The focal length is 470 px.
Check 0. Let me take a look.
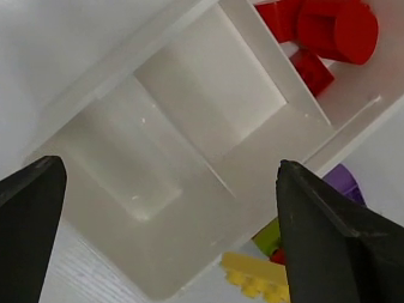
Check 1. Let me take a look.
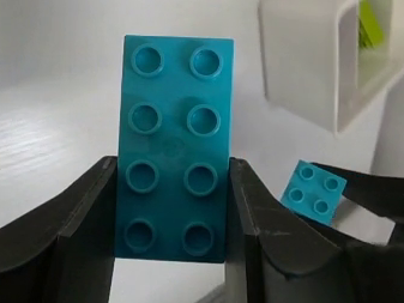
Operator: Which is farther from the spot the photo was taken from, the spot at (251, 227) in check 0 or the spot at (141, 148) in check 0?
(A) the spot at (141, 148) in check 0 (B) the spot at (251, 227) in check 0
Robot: (A) the spot at (141, 148) in check 0
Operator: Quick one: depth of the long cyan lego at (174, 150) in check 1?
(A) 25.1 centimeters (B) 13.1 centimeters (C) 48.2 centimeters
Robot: (B) 13.1 centimeters
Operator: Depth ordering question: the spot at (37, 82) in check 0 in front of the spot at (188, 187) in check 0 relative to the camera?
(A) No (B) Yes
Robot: (B) Yes
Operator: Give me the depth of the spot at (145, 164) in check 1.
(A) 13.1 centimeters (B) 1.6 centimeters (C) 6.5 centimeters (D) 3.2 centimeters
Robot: (A) 13.1 centimeters
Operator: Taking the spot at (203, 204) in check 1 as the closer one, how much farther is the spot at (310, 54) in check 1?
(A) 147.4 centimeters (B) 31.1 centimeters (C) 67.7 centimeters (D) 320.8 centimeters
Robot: (B) 31.1 centimeters
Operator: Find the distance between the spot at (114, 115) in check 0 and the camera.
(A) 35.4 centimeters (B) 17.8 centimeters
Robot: (A) 35.4 centimeters
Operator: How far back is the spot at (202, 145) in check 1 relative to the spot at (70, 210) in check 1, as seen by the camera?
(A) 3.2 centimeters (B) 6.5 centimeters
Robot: (A) 3.2 centimeters
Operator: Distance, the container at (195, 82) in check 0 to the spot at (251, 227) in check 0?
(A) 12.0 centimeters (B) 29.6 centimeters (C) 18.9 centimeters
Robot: (A) 12.0 centimeters
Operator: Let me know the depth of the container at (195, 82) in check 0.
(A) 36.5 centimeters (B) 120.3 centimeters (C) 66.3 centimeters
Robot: (A) 36.5 centimeters
